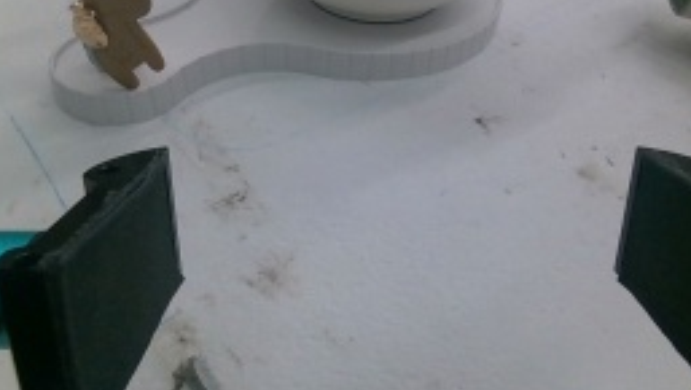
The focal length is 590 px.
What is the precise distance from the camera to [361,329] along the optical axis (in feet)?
0.627

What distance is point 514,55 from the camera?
0.312 meters

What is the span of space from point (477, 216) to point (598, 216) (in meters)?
0.050

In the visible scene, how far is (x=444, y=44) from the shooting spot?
289 mm

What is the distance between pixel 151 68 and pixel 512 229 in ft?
0.516

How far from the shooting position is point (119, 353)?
8.2 centimetres

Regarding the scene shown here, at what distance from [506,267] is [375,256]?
4.8 cm

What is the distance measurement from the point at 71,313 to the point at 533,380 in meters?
0.153

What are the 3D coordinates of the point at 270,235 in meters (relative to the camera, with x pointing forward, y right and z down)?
(0.215, -0.028, 0.015)

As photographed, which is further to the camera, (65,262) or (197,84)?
(197,84)

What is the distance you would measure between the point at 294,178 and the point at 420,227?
0.178ft

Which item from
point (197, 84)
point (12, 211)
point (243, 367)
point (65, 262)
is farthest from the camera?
point (197, 84)

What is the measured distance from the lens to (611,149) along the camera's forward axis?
26.4 cm

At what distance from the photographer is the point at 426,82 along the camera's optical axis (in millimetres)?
288

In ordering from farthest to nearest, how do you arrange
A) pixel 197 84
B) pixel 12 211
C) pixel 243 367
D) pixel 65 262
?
pixel 197 84 > pixel 12 211 > pixel 243 367 > pixel 65 262

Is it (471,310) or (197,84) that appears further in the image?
(197,84)

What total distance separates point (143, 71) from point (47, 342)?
206 millimetres

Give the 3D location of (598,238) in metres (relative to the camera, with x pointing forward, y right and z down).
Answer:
(0.226, 0.098, 0.017)

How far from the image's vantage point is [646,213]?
98mm

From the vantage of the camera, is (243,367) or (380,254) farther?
(380,254)

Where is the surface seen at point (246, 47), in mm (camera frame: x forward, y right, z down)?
(274, -47, -70)

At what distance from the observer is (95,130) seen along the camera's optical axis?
245 mm

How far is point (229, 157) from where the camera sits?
24.1 centimetres
